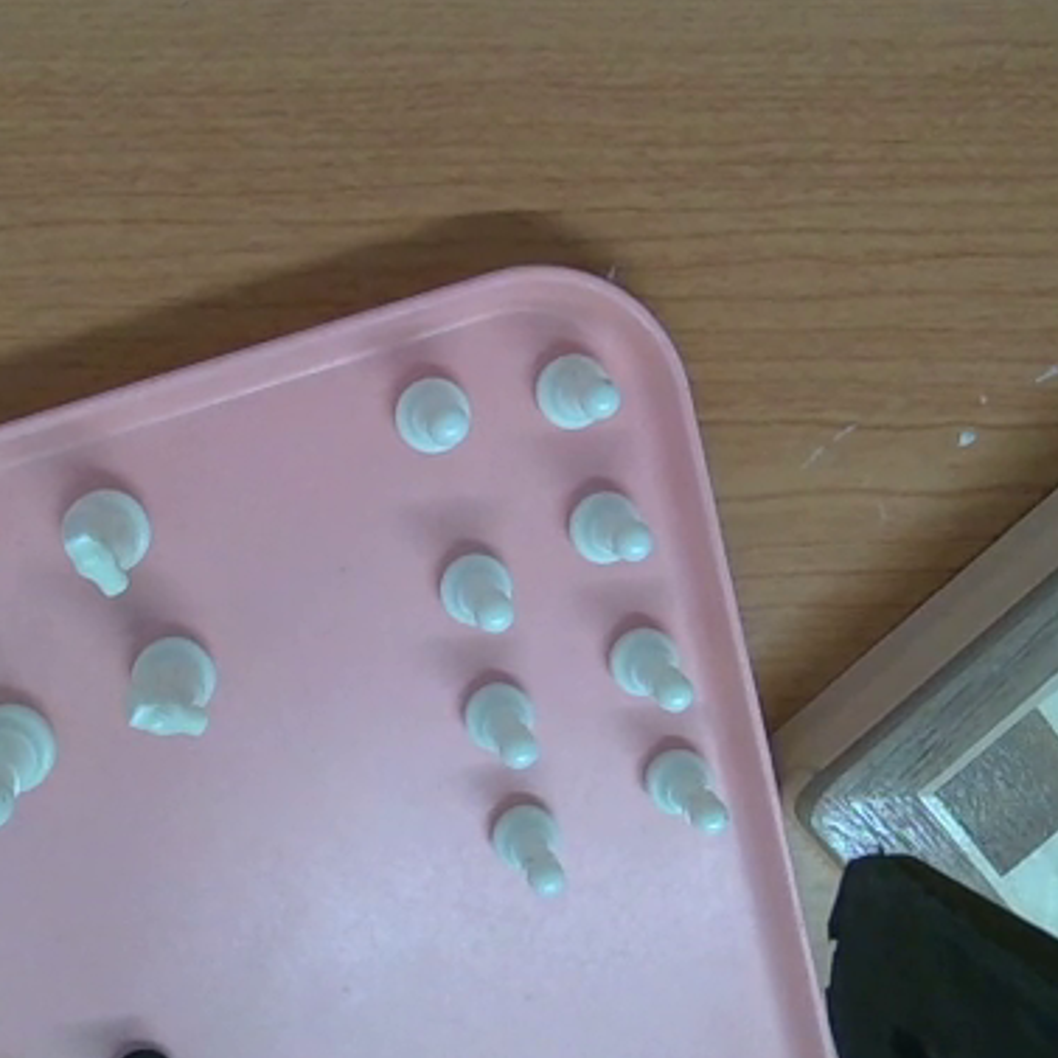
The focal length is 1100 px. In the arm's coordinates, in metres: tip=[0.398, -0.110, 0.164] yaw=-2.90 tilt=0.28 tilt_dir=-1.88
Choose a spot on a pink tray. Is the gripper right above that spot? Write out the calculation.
Pink tray: at (276, 899)
Going straight down, the gripper lands at: (276, 554)
Error right in the image: about -0.001 m
Error up in the image: about -0.083 m
Image right, in the arm's axes = (cos(yaw), sin(yaw)) = (cos(-2.90), sin(-2.90)) = (-0.971, -0.239)
Image up, in the arm's axes = (-sin(yaw), cos(yaw)) = (0.239, -0.971)
Move = error right * image right + error up * image up = -0.001 * (-0.971, -0.239) + (-0.083) * (0.239, -0.971) = (-0.019, 0.081) m
Goal = tip + move = (0.398, -0.110) + (-0.019, 0.081) = (0.379, -0.029) m
Length of the move = sqrt((-0.019)^2 + 0.081^2) = 0.083 m
Lined up (within 0.02 m)? 0.083 >= 0.02, so no
